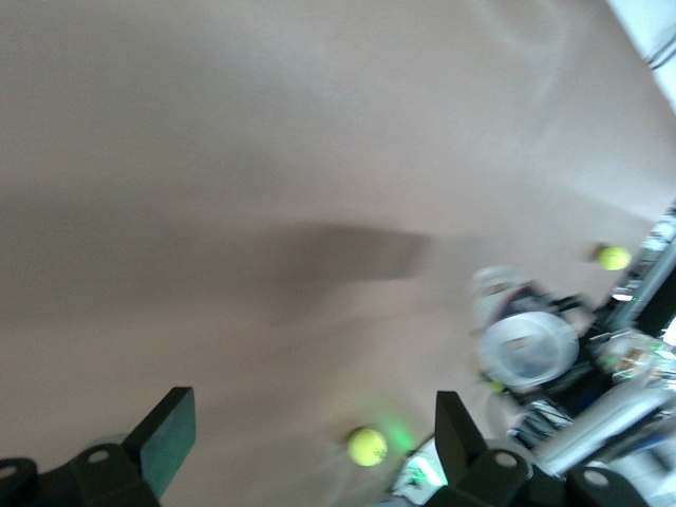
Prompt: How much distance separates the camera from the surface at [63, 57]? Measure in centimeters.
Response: approx. 27.0 centimeters

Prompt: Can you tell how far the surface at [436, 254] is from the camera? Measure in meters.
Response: approx. 0.653 meters

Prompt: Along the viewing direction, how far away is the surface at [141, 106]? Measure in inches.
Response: approx. 12.2 inches

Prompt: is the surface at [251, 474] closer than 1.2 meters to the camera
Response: yes

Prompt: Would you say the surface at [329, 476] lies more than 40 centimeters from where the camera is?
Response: yes

